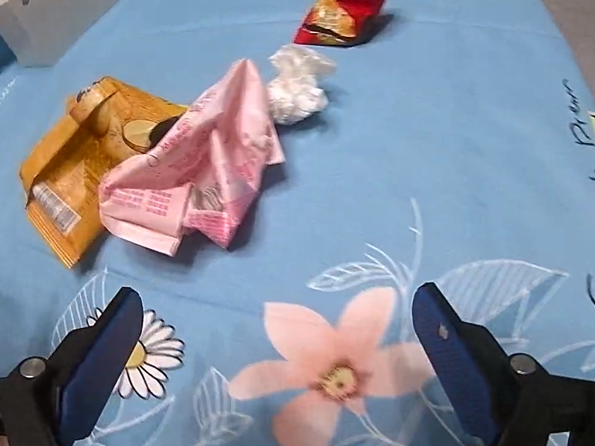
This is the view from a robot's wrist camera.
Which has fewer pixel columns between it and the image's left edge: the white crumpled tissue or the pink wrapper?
the pink wrapper

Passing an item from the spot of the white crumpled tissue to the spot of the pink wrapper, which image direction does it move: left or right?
left

